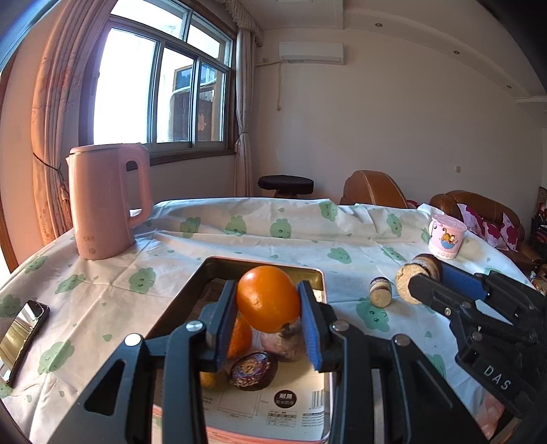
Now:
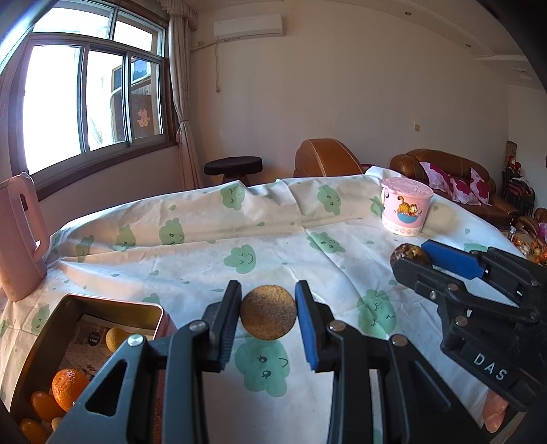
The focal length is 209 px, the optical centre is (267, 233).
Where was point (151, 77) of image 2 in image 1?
[216, 84]
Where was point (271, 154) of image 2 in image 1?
[320, 179]
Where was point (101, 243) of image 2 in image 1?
[209, 225]
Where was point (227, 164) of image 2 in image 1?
[282, 181]
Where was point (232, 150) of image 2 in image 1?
[286, 169]
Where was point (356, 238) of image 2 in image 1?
[412, 255]
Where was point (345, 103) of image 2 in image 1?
[395, 139]
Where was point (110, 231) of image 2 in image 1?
[220, 217]
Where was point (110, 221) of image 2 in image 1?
[221, 209]
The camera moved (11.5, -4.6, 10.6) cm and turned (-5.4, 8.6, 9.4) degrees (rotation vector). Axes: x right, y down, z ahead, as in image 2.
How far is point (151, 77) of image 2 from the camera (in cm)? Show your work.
Same point in image 1: (216, 84)
Lens distortion: too large to triangulate
Depth by eye ≈ 147.1 cm
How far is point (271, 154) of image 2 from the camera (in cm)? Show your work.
Same point in image 1: (320, 179)
Lens distortion: small
With the camera's turn undone = (320, 179) rotated by (5.4, -8.6, -9.4) degrees = (278, 153)
Parallax in x = 278 − 271 = 7 px, too small to triangulate
Depth by eye ≈ 229.1 cm
